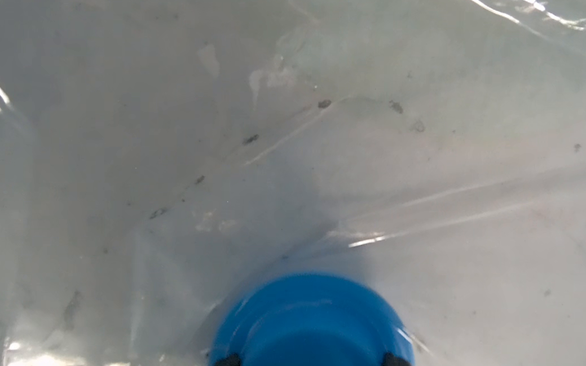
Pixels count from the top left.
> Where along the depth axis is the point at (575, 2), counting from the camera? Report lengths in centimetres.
Around 10.4 cm.
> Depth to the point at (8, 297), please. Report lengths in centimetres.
Approximately 10.4 cm.
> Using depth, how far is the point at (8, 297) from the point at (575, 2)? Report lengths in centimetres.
17.5 cm
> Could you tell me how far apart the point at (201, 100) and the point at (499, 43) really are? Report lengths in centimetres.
About 8.7 cm, straight-line.
